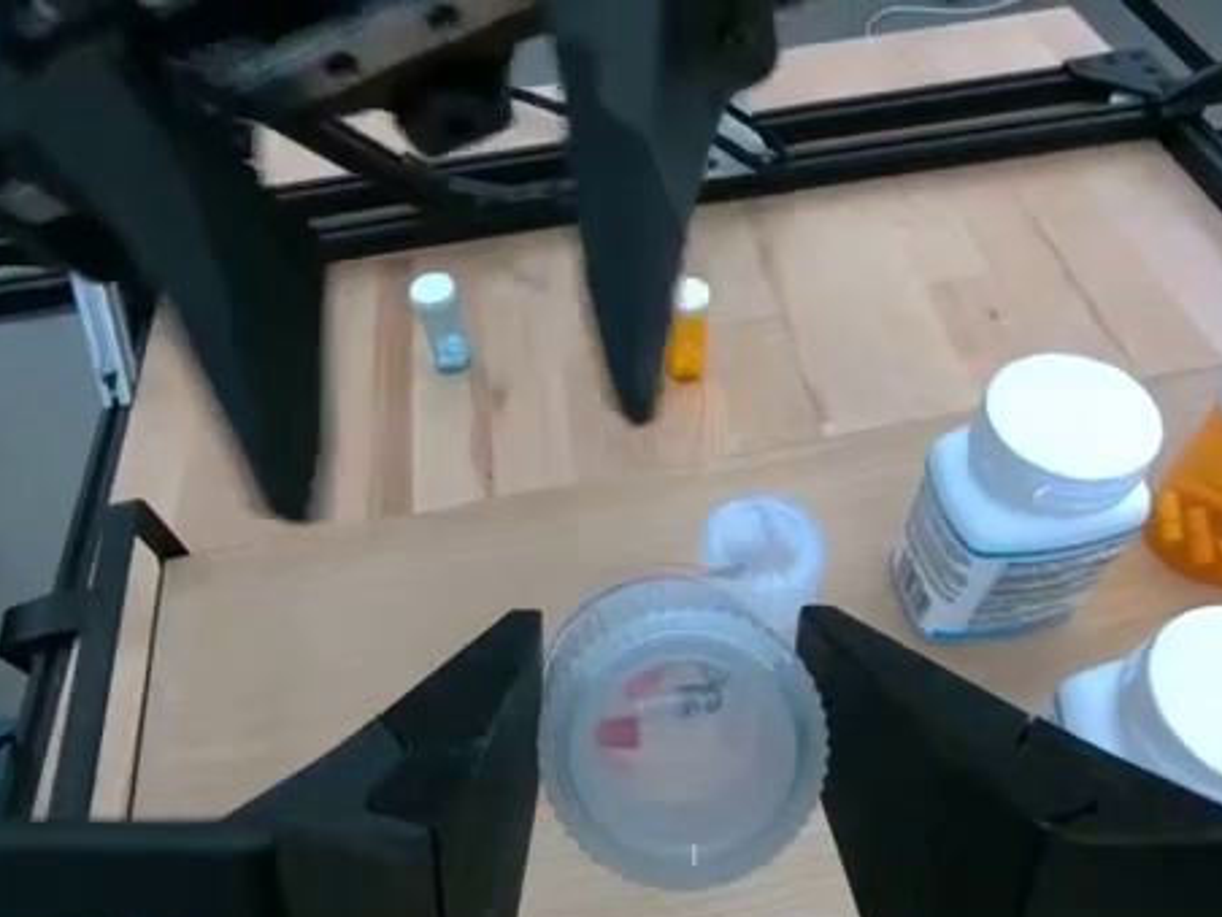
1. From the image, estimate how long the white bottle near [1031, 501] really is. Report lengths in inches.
3 inches
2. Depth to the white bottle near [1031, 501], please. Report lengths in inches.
8 inches
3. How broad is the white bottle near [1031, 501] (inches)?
2 inches
